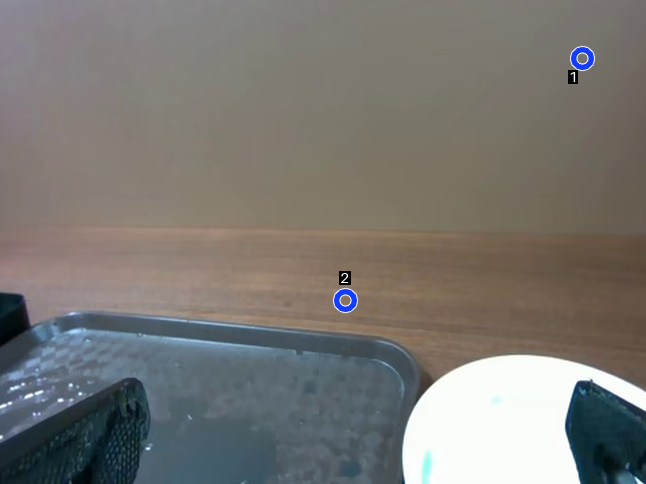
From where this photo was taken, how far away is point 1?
47.0 centimeters
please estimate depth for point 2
47.6 centimeters
